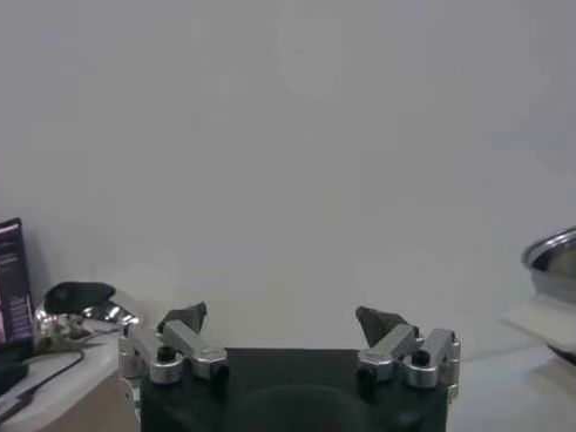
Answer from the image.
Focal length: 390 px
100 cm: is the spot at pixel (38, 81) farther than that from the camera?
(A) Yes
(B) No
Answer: (B) No
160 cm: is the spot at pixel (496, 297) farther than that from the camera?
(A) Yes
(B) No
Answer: (B) No
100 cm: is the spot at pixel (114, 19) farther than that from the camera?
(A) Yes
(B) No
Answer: (B) No
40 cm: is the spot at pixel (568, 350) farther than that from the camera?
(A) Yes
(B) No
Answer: (B) No
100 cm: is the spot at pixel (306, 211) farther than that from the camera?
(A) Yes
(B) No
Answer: (B) No
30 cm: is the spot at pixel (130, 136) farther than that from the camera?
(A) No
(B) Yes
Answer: (B) Yes
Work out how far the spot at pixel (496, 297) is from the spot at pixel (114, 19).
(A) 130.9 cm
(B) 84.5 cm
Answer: (B) 84.5 cm
